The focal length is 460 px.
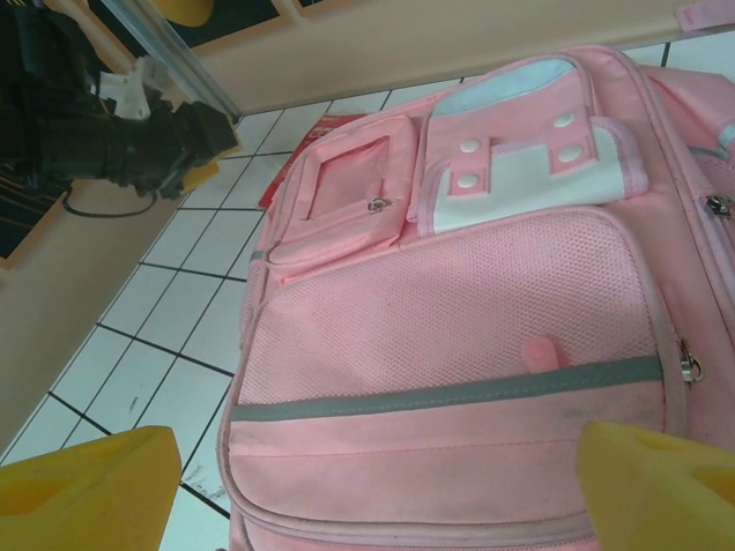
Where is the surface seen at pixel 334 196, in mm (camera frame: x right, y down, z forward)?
(-26, -63, 367)

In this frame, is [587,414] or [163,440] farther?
[587,414]

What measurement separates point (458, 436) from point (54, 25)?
1.373 feet

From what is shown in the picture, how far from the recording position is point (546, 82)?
31.9cm

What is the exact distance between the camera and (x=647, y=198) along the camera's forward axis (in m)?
0.226

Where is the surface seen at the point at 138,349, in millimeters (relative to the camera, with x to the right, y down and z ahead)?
(-270, 87, 534)

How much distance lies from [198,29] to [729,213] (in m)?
0.728

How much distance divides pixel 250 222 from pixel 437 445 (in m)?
0.440

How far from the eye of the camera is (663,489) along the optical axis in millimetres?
67

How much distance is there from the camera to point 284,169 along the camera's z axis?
0.595 meters

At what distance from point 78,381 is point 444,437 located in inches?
21.15

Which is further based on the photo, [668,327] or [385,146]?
[385,146]

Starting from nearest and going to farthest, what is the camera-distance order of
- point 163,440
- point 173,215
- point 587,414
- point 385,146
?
1. point 163,440
2. point 587,414
3. point 385,146
4. point 173,215

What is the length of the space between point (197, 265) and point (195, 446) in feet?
0.806

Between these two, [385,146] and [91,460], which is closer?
[91,460]

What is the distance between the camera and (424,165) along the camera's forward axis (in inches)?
12.59

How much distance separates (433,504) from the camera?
178 mm

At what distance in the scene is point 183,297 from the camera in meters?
0.549

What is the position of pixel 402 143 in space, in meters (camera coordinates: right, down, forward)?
(0.027, -0.102, 0.356)

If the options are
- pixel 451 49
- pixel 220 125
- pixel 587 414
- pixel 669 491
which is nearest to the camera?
pixel 669 491

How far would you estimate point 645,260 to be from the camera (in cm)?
18.7

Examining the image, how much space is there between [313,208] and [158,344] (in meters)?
0.279

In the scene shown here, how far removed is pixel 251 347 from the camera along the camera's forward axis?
283mm
